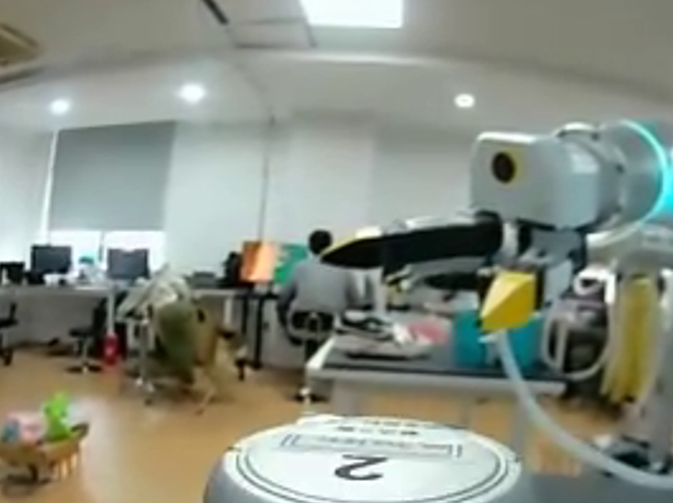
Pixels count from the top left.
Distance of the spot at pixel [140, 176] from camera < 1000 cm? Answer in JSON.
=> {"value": true}
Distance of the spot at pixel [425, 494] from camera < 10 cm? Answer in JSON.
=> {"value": true}
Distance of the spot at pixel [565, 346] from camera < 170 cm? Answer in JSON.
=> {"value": false}
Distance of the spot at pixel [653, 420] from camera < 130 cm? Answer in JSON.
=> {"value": false}
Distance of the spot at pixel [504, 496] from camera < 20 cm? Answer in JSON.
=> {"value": true}
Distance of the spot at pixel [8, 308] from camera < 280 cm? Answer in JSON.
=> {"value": false}
